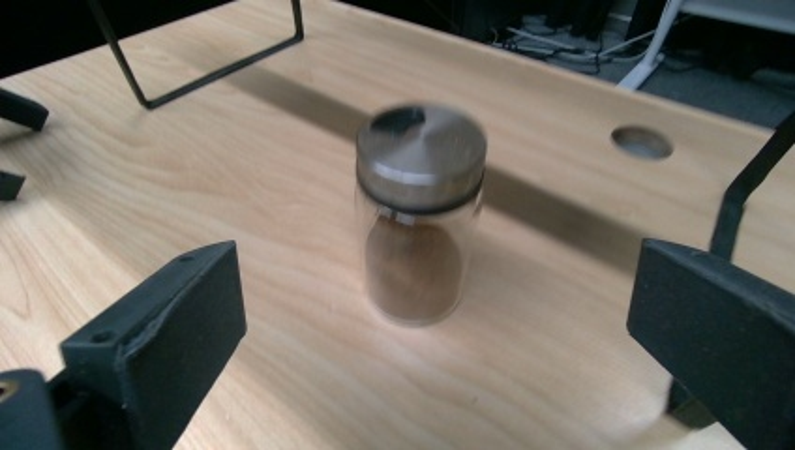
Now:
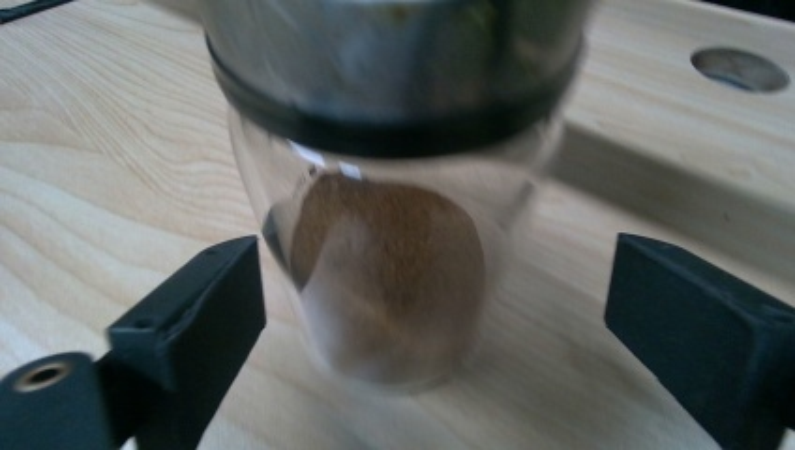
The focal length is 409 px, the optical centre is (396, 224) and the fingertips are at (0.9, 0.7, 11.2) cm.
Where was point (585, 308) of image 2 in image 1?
[518, 289]
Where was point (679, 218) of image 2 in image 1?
[583, 240]
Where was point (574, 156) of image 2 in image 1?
[522, 202]
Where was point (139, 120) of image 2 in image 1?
[254, 177]
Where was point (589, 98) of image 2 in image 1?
[539, 162]
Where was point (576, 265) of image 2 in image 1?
[517, 266]
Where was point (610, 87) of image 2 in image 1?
[553, 154]
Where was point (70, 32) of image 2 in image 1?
[197, 115]
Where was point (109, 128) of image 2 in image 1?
[237, 182]
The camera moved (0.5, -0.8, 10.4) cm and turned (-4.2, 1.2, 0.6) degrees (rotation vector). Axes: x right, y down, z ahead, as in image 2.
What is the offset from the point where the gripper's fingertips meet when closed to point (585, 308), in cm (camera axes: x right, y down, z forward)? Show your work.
In image 1: (518, 289)
Lens distortion: small
Corrected for the turn = (518, 289) rotated by (4.2, -1.2, -0.6) degrees = (508, 257)
Parallax in x = 508 - 585 = -77 px
Pixels from centre = 508 - 396 = 112 px
Depth = (focal length × move right - pixels from centre × move ahead) / parallax = (409 × 0.5 - 112 × 10.4) / (-77) = (204.5 - 1164.8) / (-77) = -960.3 / (-77) = 12.5 cm
Right of the camera = (x - centre x) × depth / focal length = (585 - 396) × 12.5 / 409 = 5.8 cm
Down from the camera = (y - centre y) × depth / focal length = (308 - 224) × 12.5 / 409 = 2.6 cm
Offset = (right, down, depth) - fingertips = (5.8, 2.6, 12.5) - (0.9, 0.7, 11.2) = (4.9, 1.9, 1.3) cm
Would the fingertips close on that exact spot? no
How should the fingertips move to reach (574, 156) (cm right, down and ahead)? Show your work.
In image 1: (522, 202)
Lens distortion: small
Corrected for the turn = (522, 202) rotated by (4.2, -1.2, -0.6) degrees = (513, 171)
Parallax in x = 513 - 574 = -61 px
Pixels from centre = 513 - 396 = 117 px
Depth = (focal length × move right - pixels from centre × move ahead) / parallax = (409 × 0.5 - 117 × 10.4) / (-61) = (204.5 - 1216.8) / (-61) = -1012.3 / (-61) = 16.6 cm
Right of the camera = (x - centre x) × depth / focal length = (574 - 396) × 16.6 / 409 = 7.2 cm
Down from the camera = (y - centre y) × depth / focal length = (156 - 224) × 16.6 / 409 = -2.8 cm
Offset = (right, down, depth) - fingertips = (7.2, -2.8, 16.6) - (0.9, 0.7, 11.2) = (6.3, -3.5, 5.4) cm
Would the fingertips close on that exact spot? no
